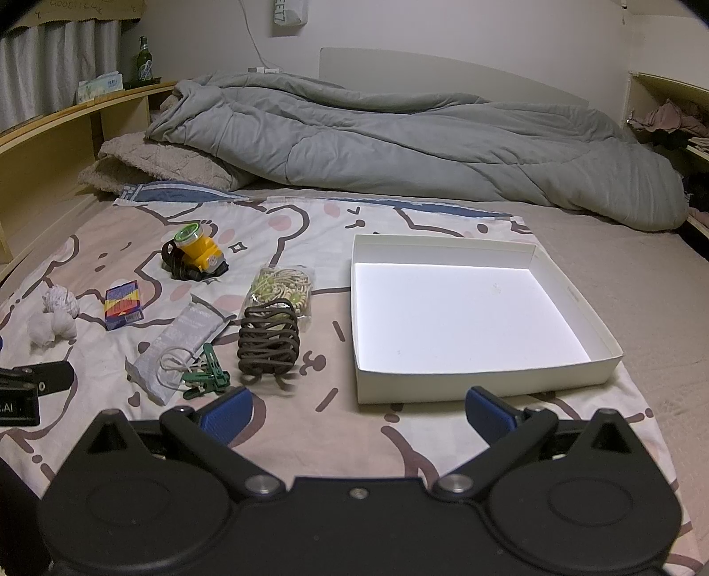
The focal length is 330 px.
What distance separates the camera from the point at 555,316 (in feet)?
1.408

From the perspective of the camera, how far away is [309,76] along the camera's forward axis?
3.493 feet

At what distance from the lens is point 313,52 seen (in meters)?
0.999

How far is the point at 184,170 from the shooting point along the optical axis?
0.677 m

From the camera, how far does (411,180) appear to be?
766 mm

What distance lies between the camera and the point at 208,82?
2.661 feet

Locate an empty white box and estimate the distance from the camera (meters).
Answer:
[443, 388], 0.296 meters

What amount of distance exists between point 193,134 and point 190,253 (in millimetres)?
431

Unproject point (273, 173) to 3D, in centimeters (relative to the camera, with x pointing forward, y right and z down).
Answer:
(76.8, -22.4, -34.0)

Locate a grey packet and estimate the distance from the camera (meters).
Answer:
[179,343], 0.325 meters

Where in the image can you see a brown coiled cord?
(268, 341)

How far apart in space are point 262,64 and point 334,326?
4.062ft

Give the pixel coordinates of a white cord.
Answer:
(164,365)

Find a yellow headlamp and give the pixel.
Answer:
[197, 254]

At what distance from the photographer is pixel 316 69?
1.047 m

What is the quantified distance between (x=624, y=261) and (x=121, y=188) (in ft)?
4.269

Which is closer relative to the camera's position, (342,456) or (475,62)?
(342,456)

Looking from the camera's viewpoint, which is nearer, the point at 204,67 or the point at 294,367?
the point at 294,367

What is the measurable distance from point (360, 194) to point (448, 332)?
1.671ft

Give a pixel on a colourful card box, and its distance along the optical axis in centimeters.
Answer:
(122, 305), 38.0 centimeters

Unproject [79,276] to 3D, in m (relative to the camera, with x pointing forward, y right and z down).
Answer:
(0.423, -0.503, -0.054)

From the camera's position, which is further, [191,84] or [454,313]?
[191,84]

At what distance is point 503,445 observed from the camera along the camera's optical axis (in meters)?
0.067
